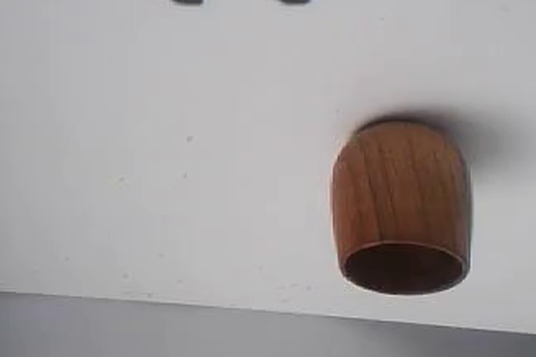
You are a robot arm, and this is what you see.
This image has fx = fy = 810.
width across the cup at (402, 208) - 73 mm
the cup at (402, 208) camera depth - 402 mm
